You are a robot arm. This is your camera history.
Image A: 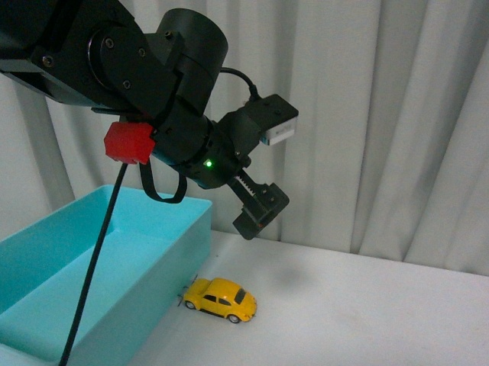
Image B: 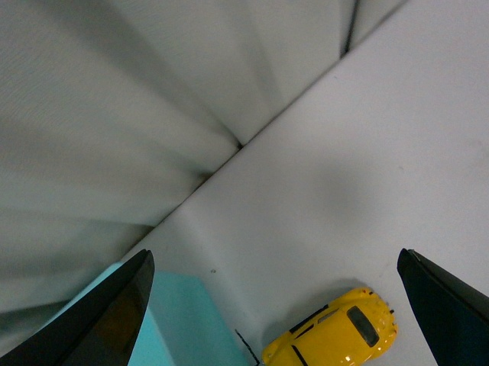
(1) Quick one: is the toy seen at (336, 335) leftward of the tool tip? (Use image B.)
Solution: Nope.
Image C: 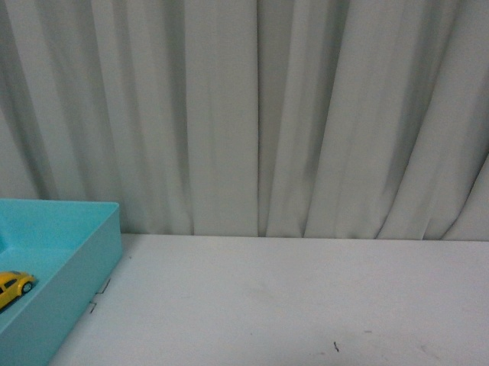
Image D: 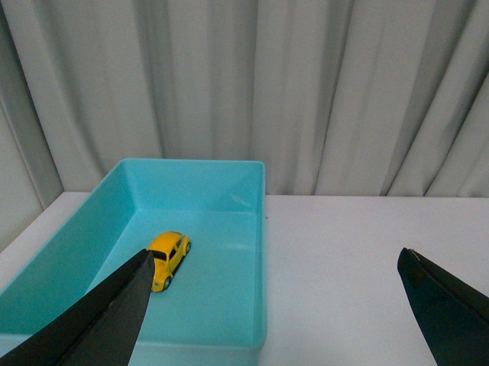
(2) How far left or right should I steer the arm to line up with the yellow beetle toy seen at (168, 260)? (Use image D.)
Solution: 10.2 cm left.
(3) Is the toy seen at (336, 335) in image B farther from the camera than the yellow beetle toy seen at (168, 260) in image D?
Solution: Nope.
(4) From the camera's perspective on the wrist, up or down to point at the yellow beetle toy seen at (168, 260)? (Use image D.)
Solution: Down.
